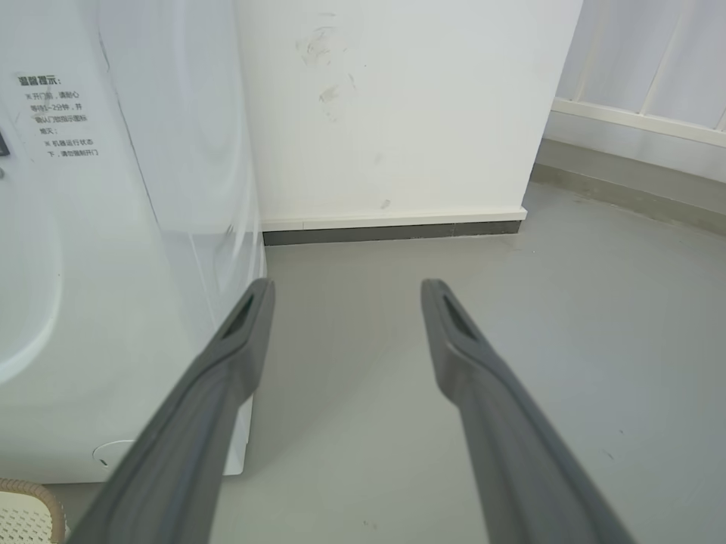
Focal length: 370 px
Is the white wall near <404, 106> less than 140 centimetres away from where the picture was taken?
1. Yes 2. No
1
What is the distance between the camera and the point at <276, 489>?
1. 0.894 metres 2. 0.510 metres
2
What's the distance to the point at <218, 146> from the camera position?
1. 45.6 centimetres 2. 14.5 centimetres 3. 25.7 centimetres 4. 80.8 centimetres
1
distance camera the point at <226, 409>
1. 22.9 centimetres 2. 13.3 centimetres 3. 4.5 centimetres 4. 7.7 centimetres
4
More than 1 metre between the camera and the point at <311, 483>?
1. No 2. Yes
1
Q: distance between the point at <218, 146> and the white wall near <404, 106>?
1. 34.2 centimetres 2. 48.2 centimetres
2
